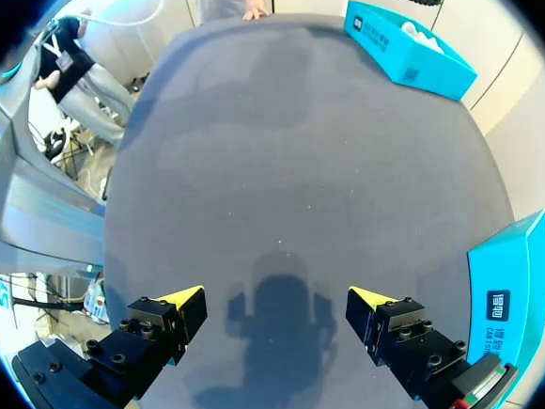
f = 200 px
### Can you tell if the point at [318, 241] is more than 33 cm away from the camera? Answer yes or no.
No.

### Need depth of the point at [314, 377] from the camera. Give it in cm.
18.0 cm.

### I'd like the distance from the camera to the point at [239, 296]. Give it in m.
0.223 m.

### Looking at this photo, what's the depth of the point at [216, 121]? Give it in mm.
316 mm.

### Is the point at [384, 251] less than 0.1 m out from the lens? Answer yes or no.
No.

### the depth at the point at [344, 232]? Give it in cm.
24.3 cm.

